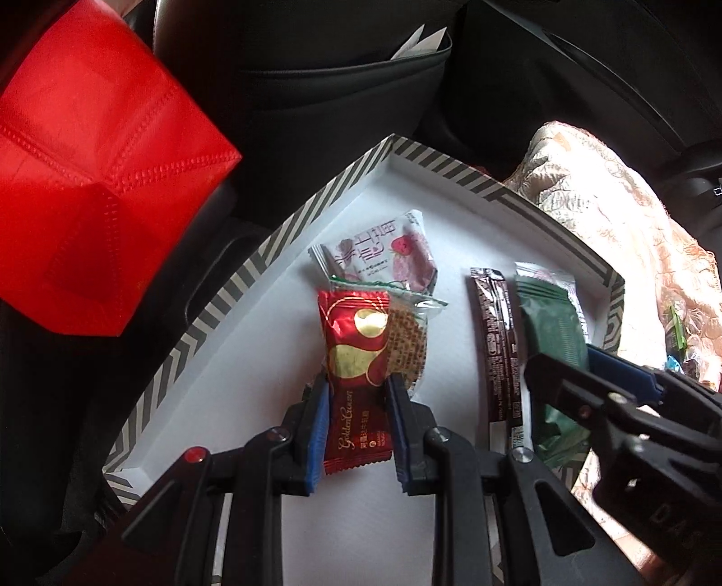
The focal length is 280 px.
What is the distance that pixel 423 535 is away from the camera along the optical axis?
0.117 meters

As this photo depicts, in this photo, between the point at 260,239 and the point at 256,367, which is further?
the point at 260,239

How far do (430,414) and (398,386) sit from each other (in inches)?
0.77

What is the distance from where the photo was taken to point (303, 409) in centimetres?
9.5

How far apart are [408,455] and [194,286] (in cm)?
17.9

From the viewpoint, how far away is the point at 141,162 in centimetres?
8.7

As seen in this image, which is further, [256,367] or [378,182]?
[378,182]

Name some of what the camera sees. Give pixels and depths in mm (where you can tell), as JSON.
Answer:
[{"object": "big red bag", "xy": [90, 181]}, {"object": "white strawberry pack", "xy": [384, 256], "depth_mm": 163}, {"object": "white box", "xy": [252, 289], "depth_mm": 162}, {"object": "thin dark stick pack", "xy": [496, 351], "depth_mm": 150}]

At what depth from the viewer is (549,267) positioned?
0.175m

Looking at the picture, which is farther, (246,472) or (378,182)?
(378,182)

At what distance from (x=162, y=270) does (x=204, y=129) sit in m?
0.090

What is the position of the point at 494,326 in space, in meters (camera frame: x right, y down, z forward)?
(0.085, 0.010, 0.156)

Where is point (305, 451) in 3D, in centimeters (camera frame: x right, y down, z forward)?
(-1.5, 4.2, 7.3)

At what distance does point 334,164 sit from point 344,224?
7.1 cm

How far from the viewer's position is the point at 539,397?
0.094 m

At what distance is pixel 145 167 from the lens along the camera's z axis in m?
0.090

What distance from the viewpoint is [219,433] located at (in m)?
0.141

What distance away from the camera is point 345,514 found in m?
0.125
